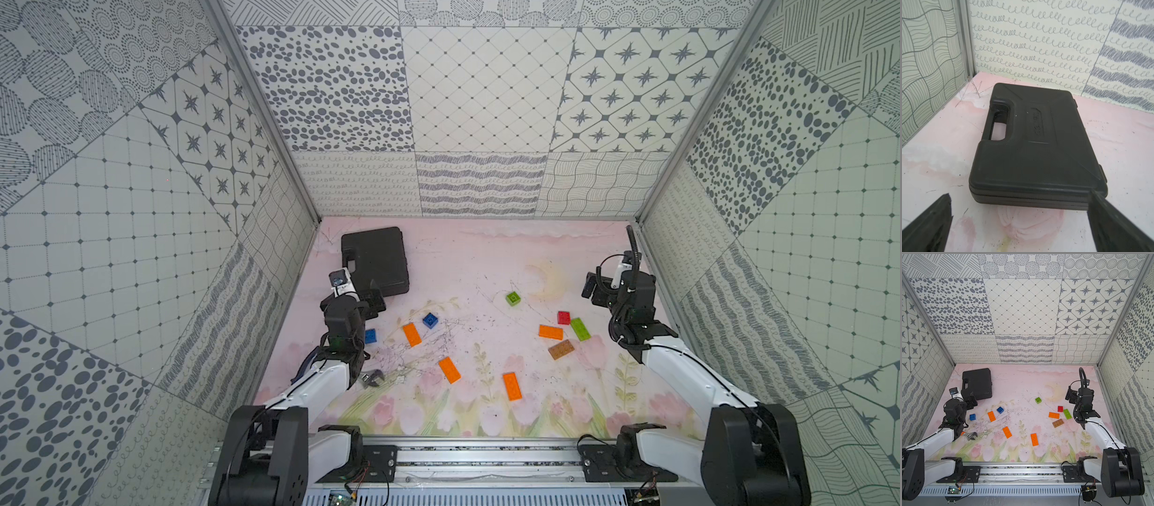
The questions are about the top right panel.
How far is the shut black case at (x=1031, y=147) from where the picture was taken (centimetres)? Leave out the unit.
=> 21.5
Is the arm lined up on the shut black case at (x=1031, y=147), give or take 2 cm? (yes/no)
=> no
